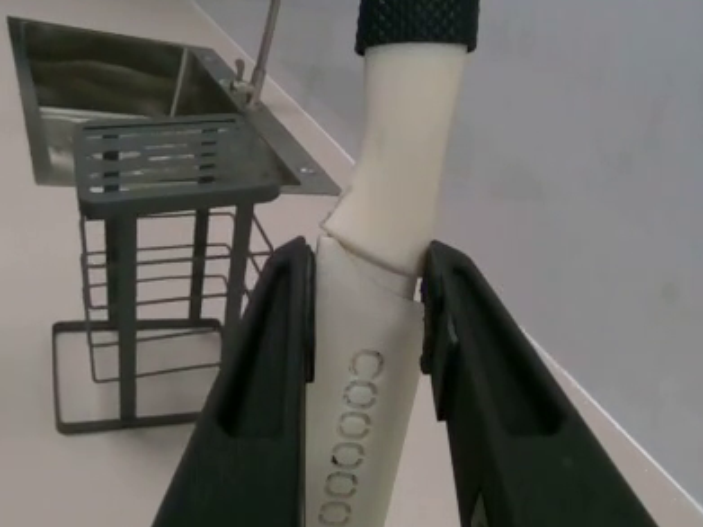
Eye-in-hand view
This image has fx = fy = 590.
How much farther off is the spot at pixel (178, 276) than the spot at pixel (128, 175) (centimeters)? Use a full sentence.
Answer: Along the optical axis, the spot at pixel (178, 276) is offset behind the spot at pixel (128, 175) by 23.0 cm.
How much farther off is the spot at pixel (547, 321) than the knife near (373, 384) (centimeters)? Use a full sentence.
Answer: Along the optical axis, the spot at pixel (547, 321) is offset behind the knife near (373, 384) by 59.2 cm.
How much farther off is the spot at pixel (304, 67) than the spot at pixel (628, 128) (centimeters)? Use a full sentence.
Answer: Along the optical axis, the spot at pixel (304, 67) is offset behind the spot at pixel (628, 128) by 47.7 cm.
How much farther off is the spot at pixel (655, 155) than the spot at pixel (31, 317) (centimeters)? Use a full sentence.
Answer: Along the optical axis, the spot at pixel (655, 155) is offset behind the spot at pixel (31, 317) by 9.8 cm.
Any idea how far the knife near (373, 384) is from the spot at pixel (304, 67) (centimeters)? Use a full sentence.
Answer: As the crow flies, the knife near (373, 384) to the spot at pixel (304, 67) is 104.8 cm.
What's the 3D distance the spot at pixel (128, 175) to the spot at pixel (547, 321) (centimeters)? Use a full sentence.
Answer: Going straight from the spot at pixel (128, 175) to the spot at pixel (547, 321) covers 53.0 cm.
